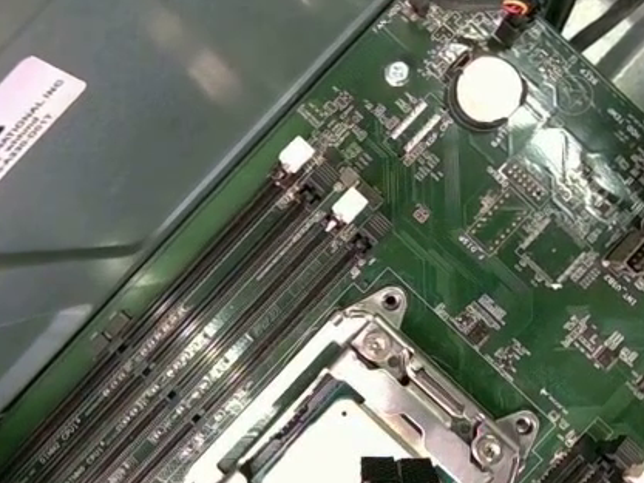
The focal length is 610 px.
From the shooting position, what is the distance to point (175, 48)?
0.330ft

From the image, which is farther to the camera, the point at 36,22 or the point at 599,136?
the point at 599,136

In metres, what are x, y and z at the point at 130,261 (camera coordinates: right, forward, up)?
(-0.056, 0.183, -0.006)

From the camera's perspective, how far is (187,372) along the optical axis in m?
0.188

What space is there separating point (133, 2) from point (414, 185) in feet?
0.392

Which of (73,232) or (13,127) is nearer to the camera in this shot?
(13,127)

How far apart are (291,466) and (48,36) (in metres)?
0.144

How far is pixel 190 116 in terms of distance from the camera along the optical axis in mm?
132

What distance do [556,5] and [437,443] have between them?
0.472 ft

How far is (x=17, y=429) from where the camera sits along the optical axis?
19.2cm

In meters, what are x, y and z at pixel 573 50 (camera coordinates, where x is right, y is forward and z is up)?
(0.078, 0.183, 0.059)

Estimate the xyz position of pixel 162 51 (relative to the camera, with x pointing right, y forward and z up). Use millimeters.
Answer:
(-25, 98, 30)

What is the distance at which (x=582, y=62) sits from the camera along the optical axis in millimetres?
183

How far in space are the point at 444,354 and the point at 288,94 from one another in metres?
0.092

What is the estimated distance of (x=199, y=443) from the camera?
19.0 cm

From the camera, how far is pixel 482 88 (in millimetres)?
179

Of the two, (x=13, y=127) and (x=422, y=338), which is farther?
(x=422, y=338)

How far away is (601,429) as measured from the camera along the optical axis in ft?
0.608

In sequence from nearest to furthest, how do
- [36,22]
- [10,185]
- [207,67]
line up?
[36,22], [10,185], [207,67]

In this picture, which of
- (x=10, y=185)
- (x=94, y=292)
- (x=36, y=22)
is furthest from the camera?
(x=94, y=292)

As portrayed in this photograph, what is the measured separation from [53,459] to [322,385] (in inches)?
3.37

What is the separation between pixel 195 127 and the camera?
0.461 ft

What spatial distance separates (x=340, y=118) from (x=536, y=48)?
0.211 feet
